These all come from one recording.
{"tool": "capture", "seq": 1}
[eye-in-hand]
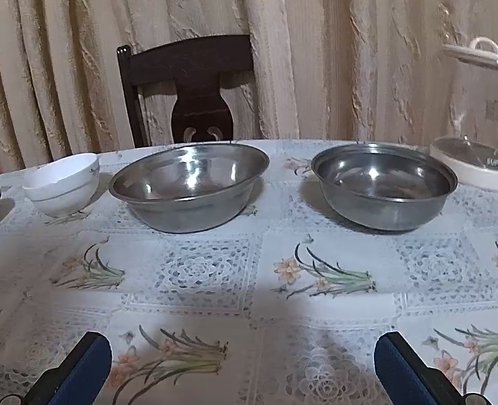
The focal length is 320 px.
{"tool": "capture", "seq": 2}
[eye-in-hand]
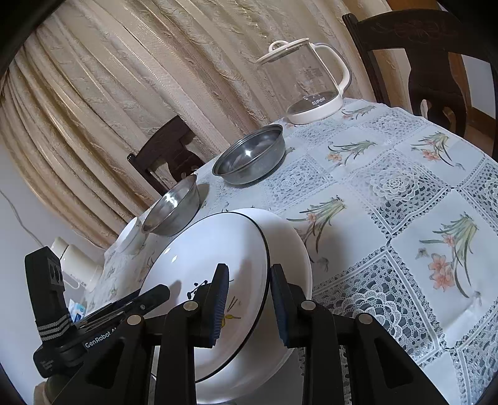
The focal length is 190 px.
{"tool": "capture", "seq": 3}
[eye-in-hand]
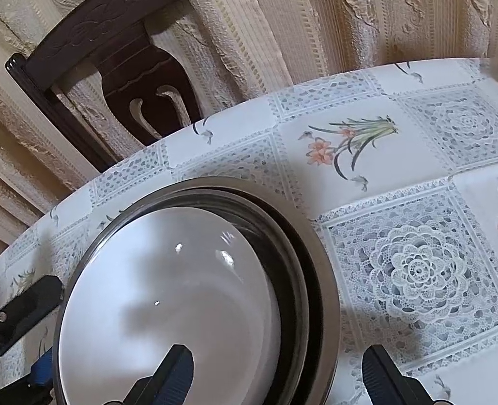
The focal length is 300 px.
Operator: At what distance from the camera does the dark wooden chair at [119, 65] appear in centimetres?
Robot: 46.2
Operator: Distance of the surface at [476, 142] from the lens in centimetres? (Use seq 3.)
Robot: 17.4
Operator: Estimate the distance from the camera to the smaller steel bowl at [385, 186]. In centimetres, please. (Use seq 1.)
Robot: 32.0
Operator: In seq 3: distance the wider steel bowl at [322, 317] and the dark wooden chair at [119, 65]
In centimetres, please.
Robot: 53.7
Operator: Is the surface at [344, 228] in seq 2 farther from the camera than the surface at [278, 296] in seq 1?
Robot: Nope.
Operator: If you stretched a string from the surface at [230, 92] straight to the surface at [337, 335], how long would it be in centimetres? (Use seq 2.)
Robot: 76.7
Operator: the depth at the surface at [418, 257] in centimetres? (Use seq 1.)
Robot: 24.3
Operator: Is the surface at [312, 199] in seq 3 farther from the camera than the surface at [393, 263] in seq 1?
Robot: Nope.
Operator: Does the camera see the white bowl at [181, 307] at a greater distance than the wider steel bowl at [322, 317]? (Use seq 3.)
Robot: Yep.
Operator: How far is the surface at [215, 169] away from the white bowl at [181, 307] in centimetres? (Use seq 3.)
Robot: 12.2
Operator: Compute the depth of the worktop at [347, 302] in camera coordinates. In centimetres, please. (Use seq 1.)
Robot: 20.7
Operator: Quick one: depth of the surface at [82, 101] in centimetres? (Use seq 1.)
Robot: 74.4
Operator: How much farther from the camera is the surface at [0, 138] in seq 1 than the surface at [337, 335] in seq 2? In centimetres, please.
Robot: 73.7
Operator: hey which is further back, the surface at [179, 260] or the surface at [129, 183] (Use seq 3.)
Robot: surface at [129, 183]
